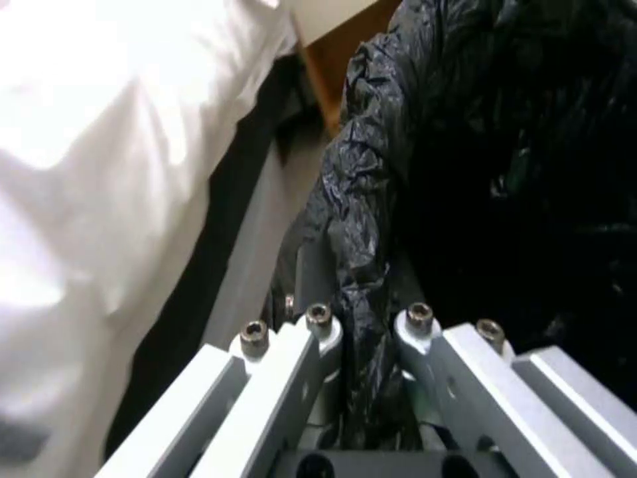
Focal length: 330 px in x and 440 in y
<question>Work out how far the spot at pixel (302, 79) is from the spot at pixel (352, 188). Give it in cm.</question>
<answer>approximately 134.9 cm</answer>
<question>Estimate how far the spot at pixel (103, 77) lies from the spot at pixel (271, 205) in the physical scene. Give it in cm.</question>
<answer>approximately 45.2 cm</answer>
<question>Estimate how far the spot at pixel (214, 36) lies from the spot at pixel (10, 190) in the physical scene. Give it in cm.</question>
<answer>approximately 43.1 cm</answer>
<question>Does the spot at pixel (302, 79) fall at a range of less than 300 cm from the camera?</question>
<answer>yes</answer>
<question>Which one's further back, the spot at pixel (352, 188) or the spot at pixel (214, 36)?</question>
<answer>the spot at pixel (214, 36)</answer>
